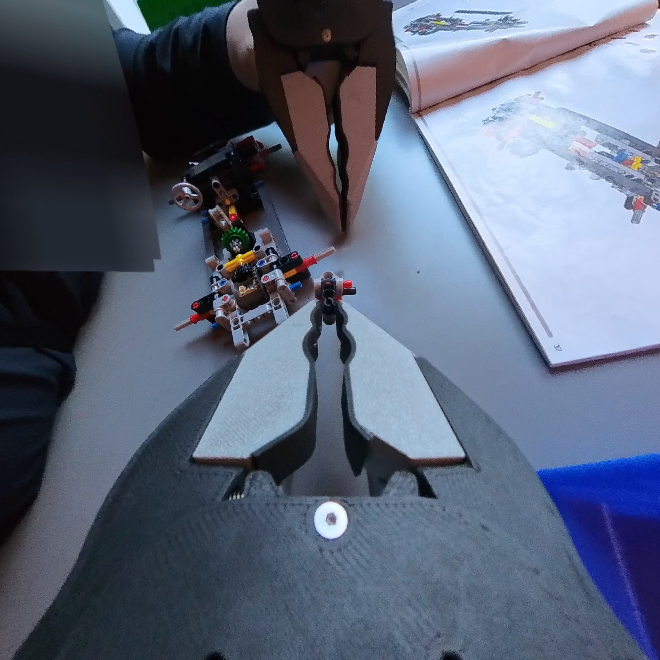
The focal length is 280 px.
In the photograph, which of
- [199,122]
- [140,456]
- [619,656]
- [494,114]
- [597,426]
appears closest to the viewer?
[619,656]

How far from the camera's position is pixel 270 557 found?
0.04 m

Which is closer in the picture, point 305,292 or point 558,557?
point 558,557

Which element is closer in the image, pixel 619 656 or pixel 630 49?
pixel 619 656

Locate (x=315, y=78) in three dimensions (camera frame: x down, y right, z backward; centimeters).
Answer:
(-17.7, -1.1, -19.5)

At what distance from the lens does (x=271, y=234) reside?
22.4 centimetres

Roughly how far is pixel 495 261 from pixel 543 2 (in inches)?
12.19

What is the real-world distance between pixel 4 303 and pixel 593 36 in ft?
1.68

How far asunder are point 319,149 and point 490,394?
188 millimetres

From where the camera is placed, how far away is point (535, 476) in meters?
0.06

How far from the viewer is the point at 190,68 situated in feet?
0.88

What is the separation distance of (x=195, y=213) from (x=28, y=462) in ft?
0.83

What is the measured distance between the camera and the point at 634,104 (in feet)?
0.64

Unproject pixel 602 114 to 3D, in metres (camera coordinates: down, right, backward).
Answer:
(-0.154, 0.195, -0.198)

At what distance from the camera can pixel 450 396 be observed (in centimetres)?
8.1

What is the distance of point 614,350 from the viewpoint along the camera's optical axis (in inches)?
5.28

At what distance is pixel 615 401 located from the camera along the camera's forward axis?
12.8 centimetres

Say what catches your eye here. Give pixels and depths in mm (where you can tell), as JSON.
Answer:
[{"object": "dark sleeve", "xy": [185, 78], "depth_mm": 276}, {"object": "blue container", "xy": [614, 528]}]
